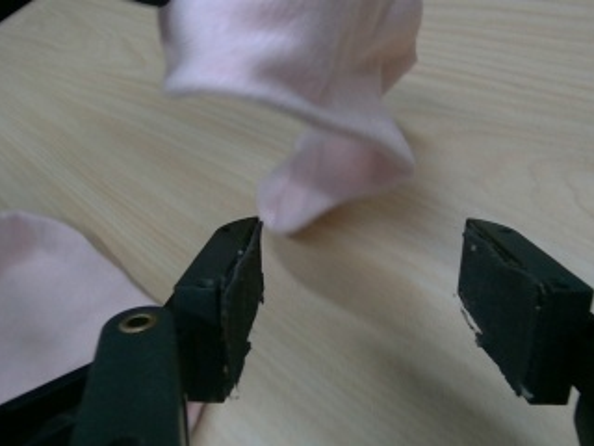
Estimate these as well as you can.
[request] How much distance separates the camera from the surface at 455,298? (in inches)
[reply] About 5.4 in.
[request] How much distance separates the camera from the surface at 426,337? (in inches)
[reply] About 5.3 in.
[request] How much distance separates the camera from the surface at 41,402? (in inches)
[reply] About 2.6 in.
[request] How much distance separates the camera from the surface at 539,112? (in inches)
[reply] About 6.7 in.
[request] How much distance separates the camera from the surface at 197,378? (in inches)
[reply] About 3.0 in.
